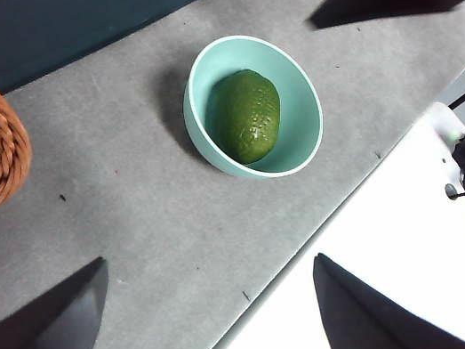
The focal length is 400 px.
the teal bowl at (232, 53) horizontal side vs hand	right
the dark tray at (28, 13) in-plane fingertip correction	left: 14.1 cm; up: 7.4 cm
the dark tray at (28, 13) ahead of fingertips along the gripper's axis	22.7 cm
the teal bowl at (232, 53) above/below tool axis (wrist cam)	up: 4.3 cm
